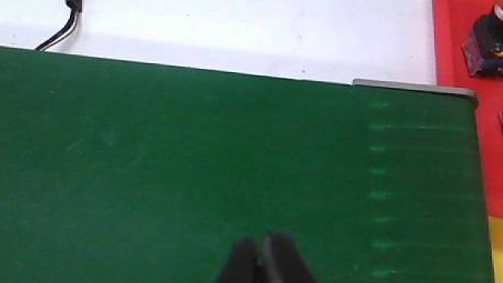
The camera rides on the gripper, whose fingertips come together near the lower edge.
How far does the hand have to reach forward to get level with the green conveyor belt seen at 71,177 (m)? Around 0.175 m
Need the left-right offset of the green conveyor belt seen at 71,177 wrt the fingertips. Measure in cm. 10.8 cm left
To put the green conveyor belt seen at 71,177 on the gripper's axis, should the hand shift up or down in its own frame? Down
